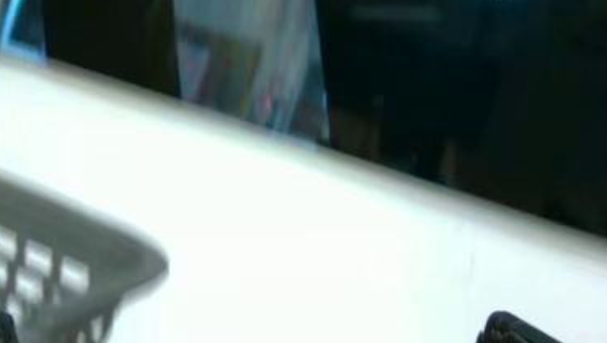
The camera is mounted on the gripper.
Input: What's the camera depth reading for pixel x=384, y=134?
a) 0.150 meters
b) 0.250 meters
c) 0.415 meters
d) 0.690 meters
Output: d
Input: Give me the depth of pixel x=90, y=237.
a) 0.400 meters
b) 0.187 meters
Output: a
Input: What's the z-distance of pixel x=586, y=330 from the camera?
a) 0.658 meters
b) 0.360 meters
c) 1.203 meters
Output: a
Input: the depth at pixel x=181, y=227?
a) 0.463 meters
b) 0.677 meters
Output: b
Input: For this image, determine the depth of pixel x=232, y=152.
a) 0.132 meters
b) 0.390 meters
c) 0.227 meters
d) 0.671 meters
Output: d
